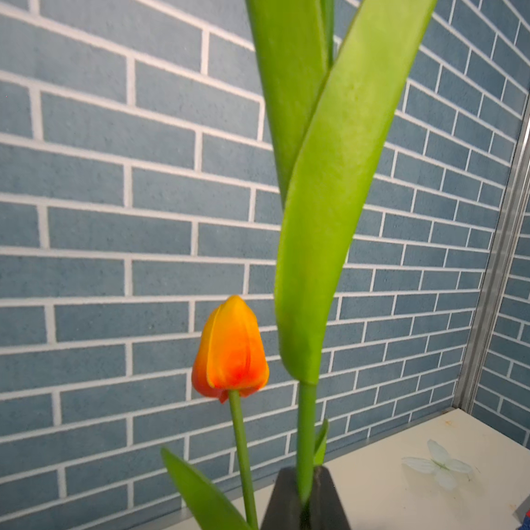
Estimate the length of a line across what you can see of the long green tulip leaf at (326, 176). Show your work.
Actual span ≈ 1.5 cm
Opposite edges: (294, 166), (367, 189)
Apparent span = √((367 − 294)² + (189 − 166)²) = 77 px
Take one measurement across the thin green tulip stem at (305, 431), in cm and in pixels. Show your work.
Actual span ≈ 3.0 cm
Opposite edges: (304, 507), (307, 383)
Apparent span = √((307 − 304)² + (507 − 383)²) = 124 px
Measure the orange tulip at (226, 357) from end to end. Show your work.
Actual span ≈ 3.3 cm
Opposite edges: (214, 311), (234, 389)
Apparent span = √((234 − 214)² + (389 − 311)²) = 81 px
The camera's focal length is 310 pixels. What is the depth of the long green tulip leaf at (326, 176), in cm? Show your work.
Distance from the camera = focal length × actual span ÷ apparent span = 310 × 1.5 ÷ 77 = 6.0 cm
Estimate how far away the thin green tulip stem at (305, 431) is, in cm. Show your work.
Distance from the camera = focal length × actual span ÷ apparent span = 310 × 3.0 ÷ 124 = 7.5 cm
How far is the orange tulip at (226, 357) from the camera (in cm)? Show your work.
Distance from the camera = focal length × actual span ÷ apparent span = 310 × 3.3 ÷ 81 = 12.6 cm
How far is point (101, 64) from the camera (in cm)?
25.6
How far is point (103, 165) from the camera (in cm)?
27.3
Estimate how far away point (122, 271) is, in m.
0.300
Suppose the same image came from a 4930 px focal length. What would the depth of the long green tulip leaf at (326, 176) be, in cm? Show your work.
Distance from the camera = focal length × actual span ÷ apparent span = 4930 × 1.5 ÷ 77 = 96.0 cm
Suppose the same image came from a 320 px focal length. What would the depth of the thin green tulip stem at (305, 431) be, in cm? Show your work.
Distance from the camera = focal length × actual span ÷ apparent span = 320 × 3.0 ÷ 124 = 7.7 cm
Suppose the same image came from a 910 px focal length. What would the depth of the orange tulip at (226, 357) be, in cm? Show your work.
Distance from the camera = focal length × actual span ÷ apparent span = 910 × 3.3 ÷ 81 = 37.1 cm
